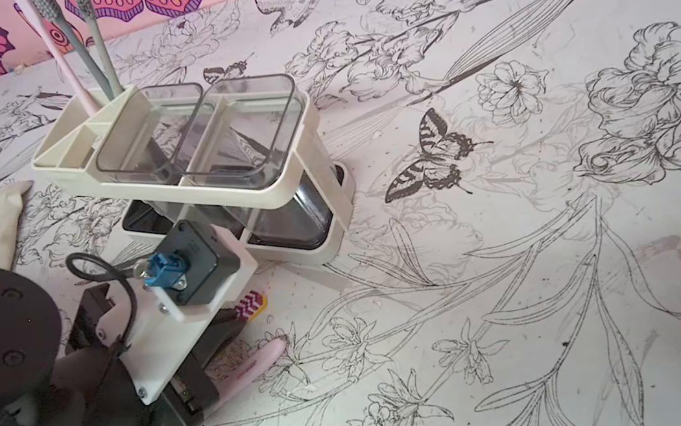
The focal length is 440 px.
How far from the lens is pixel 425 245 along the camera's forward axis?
32.3 centimetres

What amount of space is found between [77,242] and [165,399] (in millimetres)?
293

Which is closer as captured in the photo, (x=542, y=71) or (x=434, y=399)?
(x=434, y=399)

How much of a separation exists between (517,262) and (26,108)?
69.9 centimetres

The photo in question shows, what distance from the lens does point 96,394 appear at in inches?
8.64

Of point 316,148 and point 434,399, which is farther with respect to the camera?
point 316,148

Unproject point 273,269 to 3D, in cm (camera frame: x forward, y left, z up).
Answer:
(35.9, 5.6, -4.4)

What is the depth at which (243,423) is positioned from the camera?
304 mm

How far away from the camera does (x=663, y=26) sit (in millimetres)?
344

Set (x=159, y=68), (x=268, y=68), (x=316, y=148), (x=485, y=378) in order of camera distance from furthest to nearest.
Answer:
1. (x=159, y=68)
2. (x=268, y=68)
3. (x=316, y=148)
4. (x=485, y=378)

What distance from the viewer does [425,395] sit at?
273 millimetres

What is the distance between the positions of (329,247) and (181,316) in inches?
5.53

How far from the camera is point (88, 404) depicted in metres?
0.214

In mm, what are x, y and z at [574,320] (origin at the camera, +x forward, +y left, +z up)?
(265, -143, -61)

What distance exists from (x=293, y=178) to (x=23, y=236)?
408mm

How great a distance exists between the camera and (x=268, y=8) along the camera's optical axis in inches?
21.57

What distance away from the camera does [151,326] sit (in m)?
0.236

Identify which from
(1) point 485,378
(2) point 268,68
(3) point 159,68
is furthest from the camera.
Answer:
(3) point 159,68

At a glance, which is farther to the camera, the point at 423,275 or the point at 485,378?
the point at 423,275

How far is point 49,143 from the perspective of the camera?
359 mm

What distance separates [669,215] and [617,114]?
0.082 m

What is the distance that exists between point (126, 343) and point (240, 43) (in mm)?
391

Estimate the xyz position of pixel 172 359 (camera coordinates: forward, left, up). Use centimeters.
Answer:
(23.4, 9.2, -7.4)
